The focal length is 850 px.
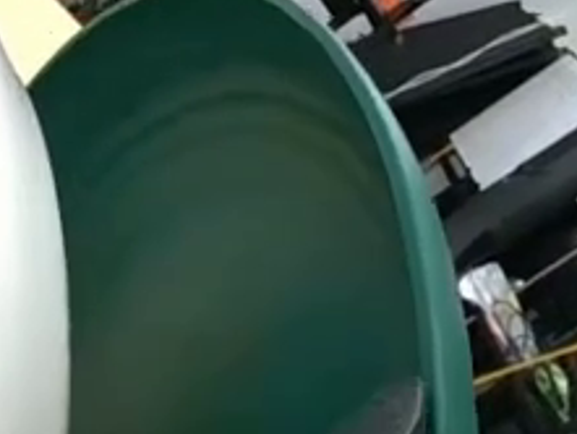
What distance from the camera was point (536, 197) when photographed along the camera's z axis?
1.921 meters

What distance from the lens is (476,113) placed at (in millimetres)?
4649

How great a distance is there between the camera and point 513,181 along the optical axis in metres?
1.966

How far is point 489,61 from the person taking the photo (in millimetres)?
4320

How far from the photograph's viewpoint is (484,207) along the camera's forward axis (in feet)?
6.481

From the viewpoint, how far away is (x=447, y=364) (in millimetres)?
105

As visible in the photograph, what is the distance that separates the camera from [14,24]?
0.851m

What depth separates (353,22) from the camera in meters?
3.154
